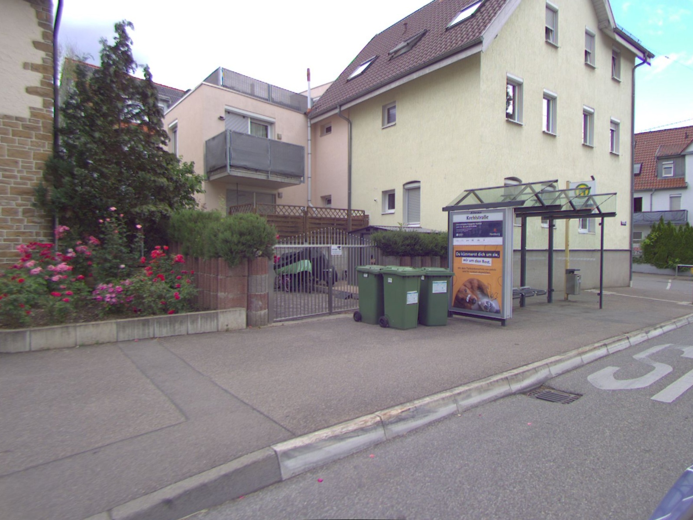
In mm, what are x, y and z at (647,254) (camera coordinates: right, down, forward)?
(20506, -346, 28842)

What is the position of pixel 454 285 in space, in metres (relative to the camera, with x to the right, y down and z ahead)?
(2.24, 0.51, 8.85)

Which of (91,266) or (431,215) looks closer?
(91,266)

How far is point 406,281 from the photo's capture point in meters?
7.54

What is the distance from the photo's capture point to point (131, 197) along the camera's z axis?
9673 mm

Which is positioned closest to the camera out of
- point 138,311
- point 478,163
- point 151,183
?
point 138,311

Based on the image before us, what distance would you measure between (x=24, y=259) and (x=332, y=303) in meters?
6.16

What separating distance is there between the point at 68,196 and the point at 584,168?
53.2 feet

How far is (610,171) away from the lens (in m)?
17.0

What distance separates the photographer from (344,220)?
51.9ft

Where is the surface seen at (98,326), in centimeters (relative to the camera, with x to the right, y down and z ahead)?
(-346, 89, 609)

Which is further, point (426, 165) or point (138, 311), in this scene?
point (426, 165)

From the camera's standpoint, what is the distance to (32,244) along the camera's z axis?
26.3 ft

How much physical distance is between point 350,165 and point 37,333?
13.2 m

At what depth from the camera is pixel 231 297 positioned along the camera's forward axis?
24.3 feet

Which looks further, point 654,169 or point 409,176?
point 654,169

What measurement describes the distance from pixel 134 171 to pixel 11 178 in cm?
239

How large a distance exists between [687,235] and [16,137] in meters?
34.2

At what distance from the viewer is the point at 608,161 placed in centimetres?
1690

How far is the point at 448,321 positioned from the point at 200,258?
495cm

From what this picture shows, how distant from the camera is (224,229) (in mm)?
7582

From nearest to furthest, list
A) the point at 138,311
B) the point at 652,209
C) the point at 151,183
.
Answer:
the point at 138,311 < the point at 151,183 < the point at 652,209

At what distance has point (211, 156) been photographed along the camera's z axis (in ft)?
48.9
